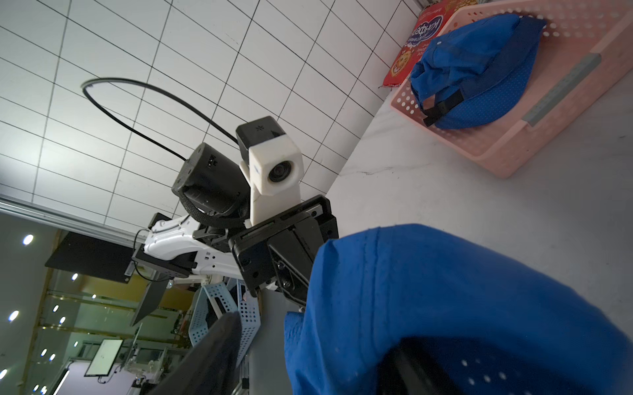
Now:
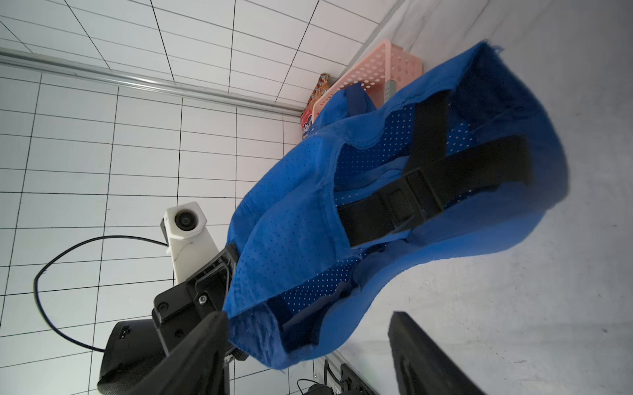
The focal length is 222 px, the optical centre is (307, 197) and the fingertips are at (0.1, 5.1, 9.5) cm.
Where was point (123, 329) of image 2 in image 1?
[210, 157]
